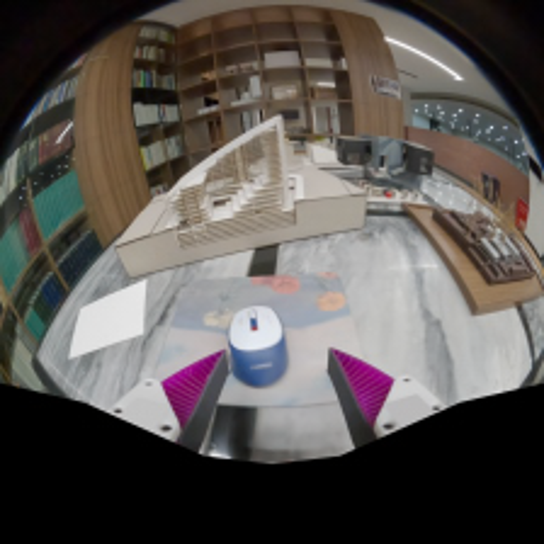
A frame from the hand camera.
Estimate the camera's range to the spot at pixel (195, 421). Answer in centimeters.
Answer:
7.7 cm
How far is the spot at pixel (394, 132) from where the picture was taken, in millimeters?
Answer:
1913 mm
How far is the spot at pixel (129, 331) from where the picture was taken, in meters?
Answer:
0.278 m
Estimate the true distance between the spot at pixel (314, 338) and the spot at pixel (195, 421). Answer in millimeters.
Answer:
195 mm
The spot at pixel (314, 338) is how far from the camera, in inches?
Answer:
9.8 in
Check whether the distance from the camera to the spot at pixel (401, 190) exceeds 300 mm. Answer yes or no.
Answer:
yes
